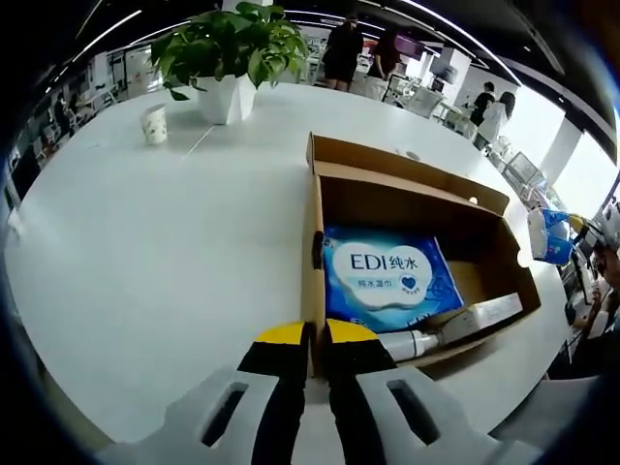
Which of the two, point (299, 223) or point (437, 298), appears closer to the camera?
point (437, 298)

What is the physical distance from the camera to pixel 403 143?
0.504 meters

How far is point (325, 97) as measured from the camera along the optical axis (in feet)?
2.229

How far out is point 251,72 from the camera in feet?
0.841

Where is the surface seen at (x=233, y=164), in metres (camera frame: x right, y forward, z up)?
(-0.139, 0.311, 0.110)

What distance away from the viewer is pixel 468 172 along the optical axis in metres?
0.513

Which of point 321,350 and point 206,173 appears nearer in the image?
point 321,350

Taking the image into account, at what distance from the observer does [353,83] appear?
2364mm

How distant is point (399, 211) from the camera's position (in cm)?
20.9

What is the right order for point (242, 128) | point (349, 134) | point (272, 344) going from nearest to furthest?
point (272, 344) < point (242, 128) < point (349, 134)

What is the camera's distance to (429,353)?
0.150 metres

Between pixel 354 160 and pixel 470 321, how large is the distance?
0.283m

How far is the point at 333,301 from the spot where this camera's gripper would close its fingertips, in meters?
0.036

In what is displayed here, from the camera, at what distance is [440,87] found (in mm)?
2602

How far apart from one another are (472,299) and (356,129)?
47.8 centimetres

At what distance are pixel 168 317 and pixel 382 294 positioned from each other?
21.1 centimetres

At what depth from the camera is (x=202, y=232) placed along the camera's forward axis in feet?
0.721

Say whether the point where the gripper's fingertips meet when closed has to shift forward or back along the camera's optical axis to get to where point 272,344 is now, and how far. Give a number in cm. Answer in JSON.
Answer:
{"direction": "back", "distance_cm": 4.3}

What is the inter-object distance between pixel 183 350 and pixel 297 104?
67.6cm

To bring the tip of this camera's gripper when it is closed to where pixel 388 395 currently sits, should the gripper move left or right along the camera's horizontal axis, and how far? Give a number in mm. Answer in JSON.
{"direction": "right", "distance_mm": 25}

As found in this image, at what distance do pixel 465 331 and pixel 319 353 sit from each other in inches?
6.11

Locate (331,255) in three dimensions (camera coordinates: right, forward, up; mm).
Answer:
(15, 196, -25)

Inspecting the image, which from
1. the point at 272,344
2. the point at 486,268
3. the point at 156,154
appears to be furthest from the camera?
the point at 156,154

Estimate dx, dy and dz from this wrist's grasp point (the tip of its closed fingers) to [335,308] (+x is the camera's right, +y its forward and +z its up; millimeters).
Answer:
(17, 28, -12)

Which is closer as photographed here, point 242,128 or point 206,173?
point 206,173

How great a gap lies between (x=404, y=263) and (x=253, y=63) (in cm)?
37.9

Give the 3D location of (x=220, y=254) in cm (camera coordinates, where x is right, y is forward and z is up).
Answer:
(-10.7, 20.8, -2.7)
